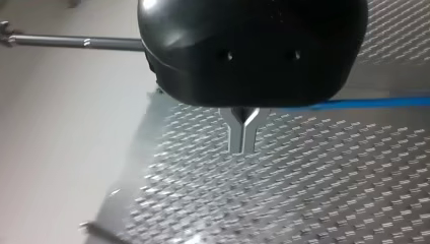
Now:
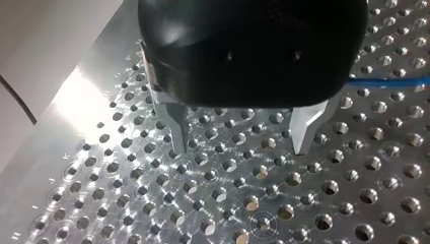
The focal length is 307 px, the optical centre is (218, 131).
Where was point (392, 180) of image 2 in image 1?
out of view
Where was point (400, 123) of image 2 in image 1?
out of view
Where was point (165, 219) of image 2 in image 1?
out of view
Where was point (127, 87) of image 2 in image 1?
out of view
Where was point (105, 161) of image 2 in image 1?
out of view
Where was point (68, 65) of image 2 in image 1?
out of view
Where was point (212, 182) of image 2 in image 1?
out of view
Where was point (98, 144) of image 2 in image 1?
out of view
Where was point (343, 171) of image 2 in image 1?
out of view
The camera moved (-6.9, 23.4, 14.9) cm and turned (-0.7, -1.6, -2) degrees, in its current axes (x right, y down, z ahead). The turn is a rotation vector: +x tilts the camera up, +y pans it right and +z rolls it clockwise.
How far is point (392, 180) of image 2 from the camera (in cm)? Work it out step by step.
Match in image 1: out of view, so can't triangulate
Depth ~ 17.0 cm
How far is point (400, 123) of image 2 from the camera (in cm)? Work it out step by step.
Match in image 1: out of view, so can't triangulate
Depth ~ 18.6 cm
